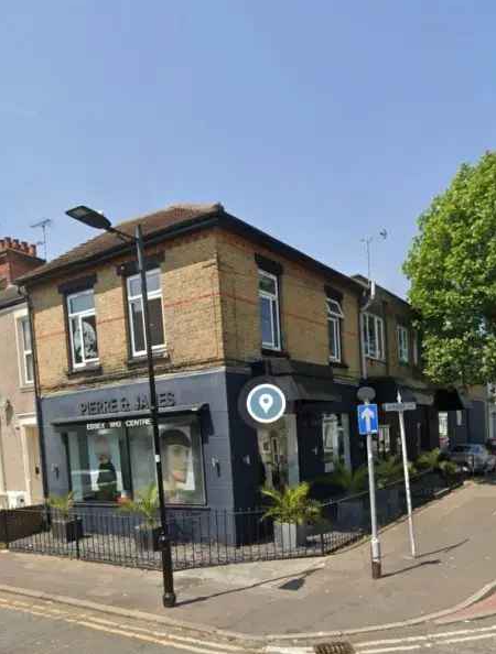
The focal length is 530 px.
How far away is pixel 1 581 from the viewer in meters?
9.66

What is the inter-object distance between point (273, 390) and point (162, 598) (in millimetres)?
4193

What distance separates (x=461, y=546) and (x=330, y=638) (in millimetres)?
4846

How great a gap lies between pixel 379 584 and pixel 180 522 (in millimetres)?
5018

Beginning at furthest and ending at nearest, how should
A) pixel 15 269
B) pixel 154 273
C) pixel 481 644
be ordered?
pixel 15 269
pixel 154 273
pixel 481 644

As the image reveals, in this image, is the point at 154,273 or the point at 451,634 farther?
the point at 154,273

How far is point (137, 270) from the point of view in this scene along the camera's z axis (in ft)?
41.5

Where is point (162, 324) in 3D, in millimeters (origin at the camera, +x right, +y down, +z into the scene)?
(-1974, -64, 12203)

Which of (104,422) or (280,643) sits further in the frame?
(104,422)

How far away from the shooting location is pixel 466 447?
22735 millimetres

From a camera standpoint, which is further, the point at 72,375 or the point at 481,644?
the point at 72,375

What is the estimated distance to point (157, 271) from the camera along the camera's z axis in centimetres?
1225

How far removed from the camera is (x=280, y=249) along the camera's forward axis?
13.2m

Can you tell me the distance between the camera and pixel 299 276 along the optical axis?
14.1 m

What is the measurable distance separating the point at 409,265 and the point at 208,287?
970 cm

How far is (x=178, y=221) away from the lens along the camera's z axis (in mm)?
11570

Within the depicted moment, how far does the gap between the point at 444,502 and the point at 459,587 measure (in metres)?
7.66

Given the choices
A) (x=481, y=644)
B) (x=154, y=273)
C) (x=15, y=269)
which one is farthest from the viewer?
(x=15, y=269)

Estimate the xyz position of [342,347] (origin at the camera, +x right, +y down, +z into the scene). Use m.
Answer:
(2.88, 0.62, 16.13)

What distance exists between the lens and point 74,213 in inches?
293

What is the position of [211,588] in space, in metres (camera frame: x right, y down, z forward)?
(-0.60, 4.24, 8.55)

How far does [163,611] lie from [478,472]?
18027 millimetres

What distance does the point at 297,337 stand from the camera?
13750 millimetres
